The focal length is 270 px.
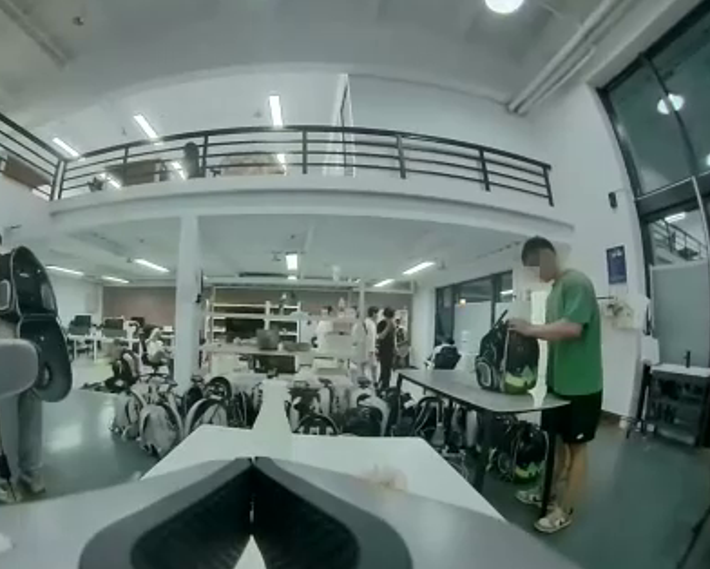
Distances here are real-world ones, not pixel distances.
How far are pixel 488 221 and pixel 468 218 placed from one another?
0.987 feet

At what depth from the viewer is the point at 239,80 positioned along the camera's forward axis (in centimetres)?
427.1

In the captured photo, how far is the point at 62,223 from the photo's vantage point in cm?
240.6

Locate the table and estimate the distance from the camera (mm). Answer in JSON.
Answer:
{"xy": [314, 453], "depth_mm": 623}

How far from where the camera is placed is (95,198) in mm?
2501

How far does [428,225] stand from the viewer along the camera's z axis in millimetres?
3674

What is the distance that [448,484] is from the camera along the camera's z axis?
529 millimetres

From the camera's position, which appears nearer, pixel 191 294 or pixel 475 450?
pixel 475 450

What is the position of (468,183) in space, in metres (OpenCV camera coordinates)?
(1.583, -1.364, 3.834)

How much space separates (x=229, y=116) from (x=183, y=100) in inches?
40.14

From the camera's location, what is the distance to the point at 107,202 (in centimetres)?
254.3

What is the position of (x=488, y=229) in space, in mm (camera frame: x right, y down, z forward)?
(1737, -721, 3654)

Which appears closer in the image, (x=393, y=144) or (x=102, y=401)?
(x=102, y=401)

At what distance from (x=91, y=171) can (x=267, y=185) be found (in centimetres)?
313.6

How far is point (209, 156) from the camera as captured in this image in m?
3.150

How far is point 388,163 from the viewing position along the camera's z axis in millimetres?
3712

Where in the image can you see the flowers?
(386,477)

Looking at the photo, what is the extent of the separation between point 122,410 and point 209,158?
3314 millimetres

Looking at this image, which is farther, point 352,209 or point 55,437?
point 352,209
